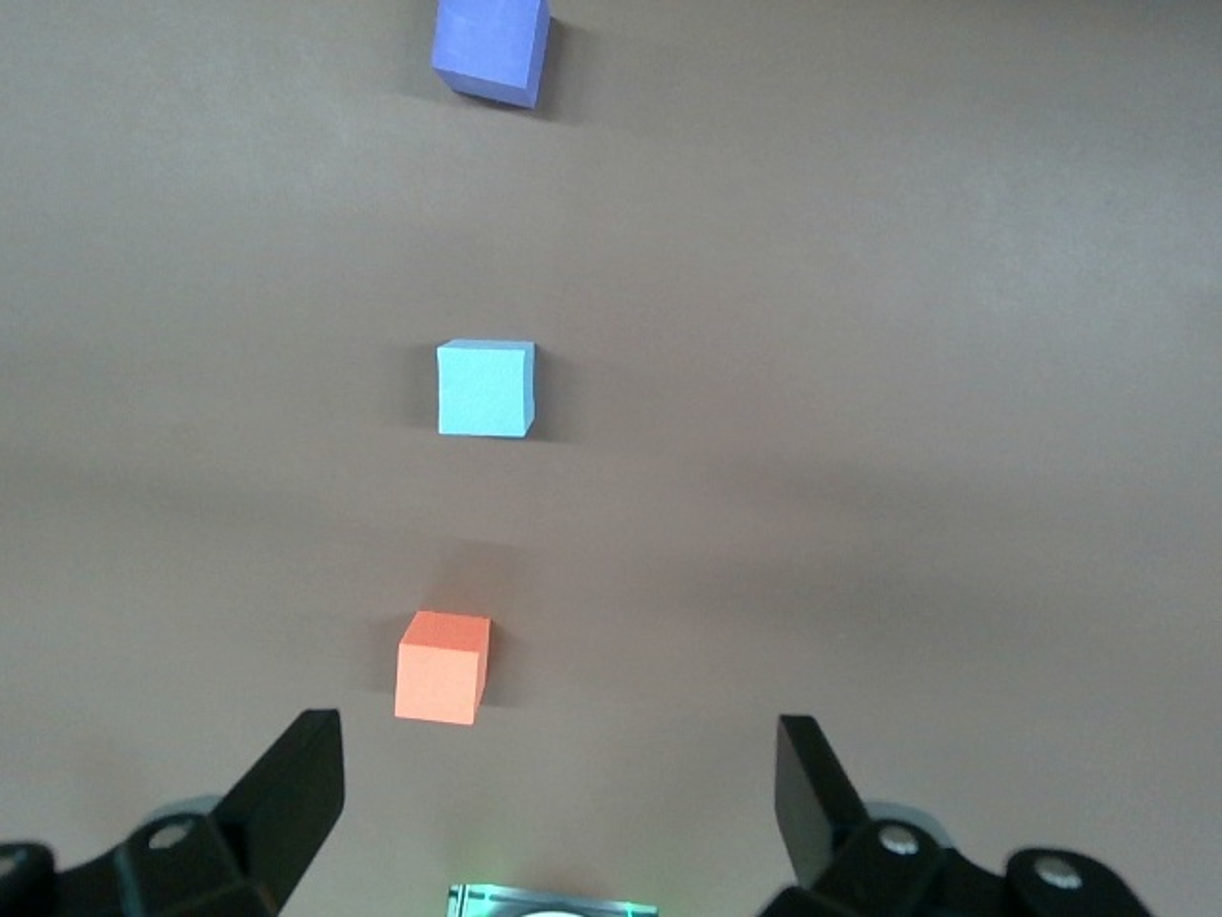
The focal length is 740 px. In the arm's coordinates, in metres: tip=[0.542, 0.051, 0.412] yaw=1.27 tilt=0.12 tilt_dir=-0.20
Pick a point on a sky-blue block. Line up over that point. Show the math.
Sky-blue block: pixel (485, 377)
Spot straight below the gripper: (589, 415)
Error right in the picture ≈ -0.067 m
Error up in the picture ≈ 0.038 m
Picture right, in the arm's axes = (cos(yaw), sin(yaw)) = (cos(1.27), sin(1.27)) = (0.296, 0.955)
Picture up, in the arm's axes = (-sin(yaw), cos(yaw)) = (-0.955, 0.296)
Move = error right * picture right + error up * picture up = -0.067 * (0.296, 0.955) + 0.038 * (-0.955, 0.296) = (-0.056, -0.053) m
New position = tip + move = (0.542, 0.051) + (-0.056, -0.053) = (0.486, -0.002) m
Length of the move = sqrt((-0.056)^2 + (-0.053)^2) = 0.077 m
Lined up before moving (within 0.02 m)? 0.077 >= 0.02, so no
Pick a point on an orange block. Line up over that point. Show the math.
Orange block: pixel (443, 648)
Spot straight below the gripper: (589, 415)
Error right in the picture ≈ -0.112 m
Error up in the picture ≈ -0.167 m
Picture right, in the arm's axes = (cos(yaw), sin(yaw)) = (cos(1.27), sin(1.27)) = (0.296, 0.955)
Picture up, in the arm's axes = (-sin(yaw), cos(yaw)) = (-0.955, 0.296)
Move = error right * picture right + error up * picture up = -0.112 * (0.296, 0.955) + (-0.167) * (-0.955, 0.296) = (0.126, -0.156) m
New position = tip + move = (0.542, 0.051) + (0.126, -0.156) = (0.668, -0.105) m
Length of the move = sqrt(0.126^2 + (-0.156)^2) = 0.201 m
Lined up before moving (within 0.02 m)? 0.201 >= 0.02, so no
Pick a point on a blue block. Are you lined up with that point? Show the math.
Blue block: pixel (489, 42)
Spot straight below the gripper: (589, 415)
Error right in the picture ≈ -0.055 m
Error up in the picture ≈ 0.242 m
Picture right, in the arm's axes = (cos(yaw), sin(yaw)) = (cos(1.27), sin(1.27)) = (0.296, 0.955)
Picture up, in the arm's axes = (-sin(yaw), cos(yaw)) = (-0.955, 0.296)
Move = error right * picture right + error up * picture up = -0.055 * (0.296, 0.955) + 0.242 * (-0.955, 0.296) = (-0.247, 0.019) m
New position = tip + move = (0.542, 0.051) + (-0.247, 0.019) = (0.295, 0.070) m
Length of the move = sqrt((-0.247)^2 + 0.019^2) = 0.248 m
Lined up (within 0.02 m)? 0.248 >= 0.02, so no
